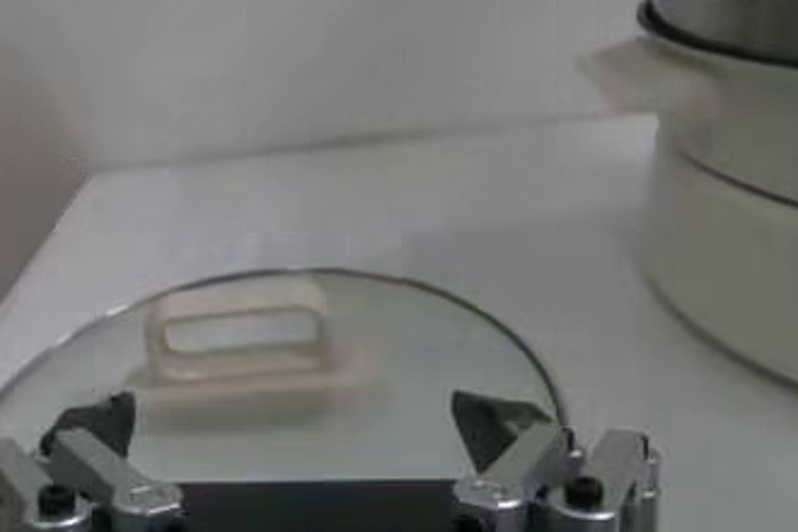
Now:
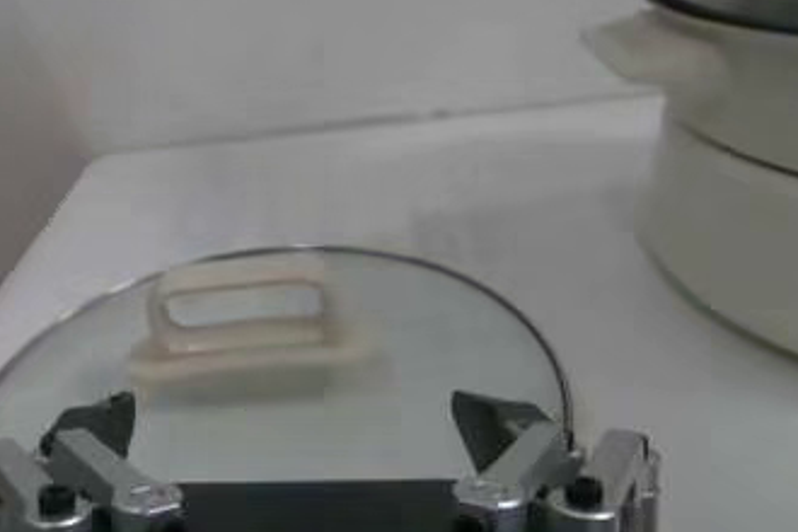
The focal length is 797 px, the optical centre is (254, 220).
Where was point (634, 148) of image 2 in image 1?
[629, 174]
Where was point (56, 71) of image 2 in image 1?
[53, 90]
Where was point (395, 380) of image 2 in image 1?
[392, 406]
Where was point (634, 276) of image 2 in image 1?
[630, 300]
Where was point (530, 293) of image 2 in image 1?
[527, 317]
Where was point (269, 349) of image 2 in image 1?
[266, 376]
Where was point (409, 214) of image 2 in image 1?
[406, 235]
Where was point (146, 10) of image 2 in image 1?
[143, 31]
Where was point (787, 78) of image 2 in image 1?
[780, 108]
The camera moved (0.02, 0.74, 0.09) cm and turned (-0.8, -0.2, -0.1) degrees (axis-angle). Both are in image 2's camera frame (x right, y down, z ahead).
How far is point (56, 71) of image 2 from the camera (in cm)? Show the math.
Same point in image 1: (53, 90)
Lens distortion: small
With the camera's turn undone = (53, 90) rotated by (0.8, 0.2, 0.1) degrees = (56, 78)
Disparity in y = 78 - 71 = 7 px, too small to triangulate
Estimated depth ~ 71.7 cm
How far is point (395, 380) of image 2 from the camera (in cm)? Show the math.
Same point in image 1: (392, 406)
Lens distortion: small
With the camera's turn undone = (392, 406) rotated by (0.8, 0.2, 0.1) degrees = (394, 395)
Disparity in y = 395 - 380 = 15 px
Pixels from centre = 395 - 220 = 175 px
Depth = (focal length * move down - pixels from centre * move ahead) / disparity = (797 * 0.74 - 175 * 0.09) / 15 = (589.78 - 15.75) / 15 = 574.03 / 15 = 38.3 cm
